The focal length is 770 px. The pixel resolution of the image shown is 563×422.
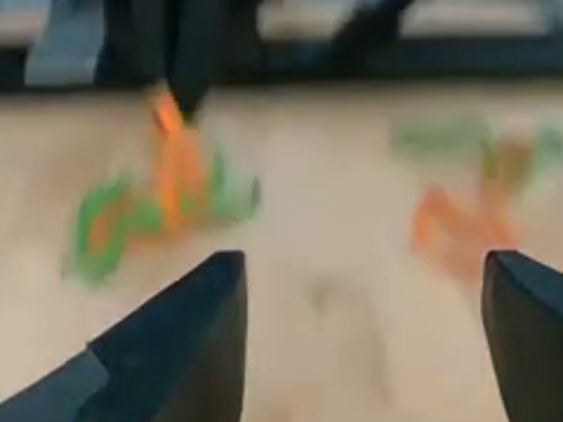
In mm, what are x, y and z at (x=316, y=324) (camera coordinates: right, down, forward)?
(17, 53, 367)

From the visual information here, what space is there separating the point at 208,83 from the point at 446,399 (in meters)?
0.174

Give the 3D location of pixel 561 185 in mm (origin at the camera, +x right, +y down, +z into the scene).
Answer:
(171, -16, 459)

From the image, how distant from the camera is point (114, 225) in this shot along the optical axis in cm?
42.5

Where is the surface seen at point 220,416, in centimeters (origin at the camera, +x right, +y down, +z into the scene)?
(-0.7, 2.3, 8.7)

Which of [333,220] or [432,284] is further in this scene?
[333,220]

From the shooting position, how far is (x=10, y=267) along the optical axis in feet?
1.312

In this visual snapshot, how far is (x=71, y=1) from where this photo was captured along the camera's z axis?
634mm

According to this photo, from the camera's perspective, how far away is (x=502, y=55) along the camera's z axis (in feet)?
1.893

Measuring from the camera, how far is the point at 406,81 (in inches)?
22.11

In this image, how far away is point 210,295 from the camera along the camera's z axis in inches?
3.56

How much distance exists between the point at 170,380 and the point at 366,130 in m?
0.453

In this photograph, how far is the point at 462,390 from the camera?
1.091 ft

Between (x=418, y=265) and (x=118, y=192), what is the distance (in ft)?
0.582

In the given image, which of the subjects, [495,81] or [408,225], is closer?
[408,225]

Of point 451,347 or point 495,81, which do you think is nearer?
point 451,347

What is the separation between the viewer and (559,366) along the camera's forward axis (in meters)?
0.084

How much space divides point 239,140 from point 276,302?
158mm

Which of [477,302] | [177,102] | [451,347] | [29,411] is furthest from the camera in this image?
[477,302]

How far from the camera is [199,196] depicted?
0.450 metres

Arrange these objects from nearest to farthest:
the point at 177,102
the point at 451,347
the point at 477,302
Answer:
the point at 177,102 < the point at 451,347 < the point at 477,302

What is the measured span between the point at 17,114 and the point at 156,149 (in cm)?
11.6

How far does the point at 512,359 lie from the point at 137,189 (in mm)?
376
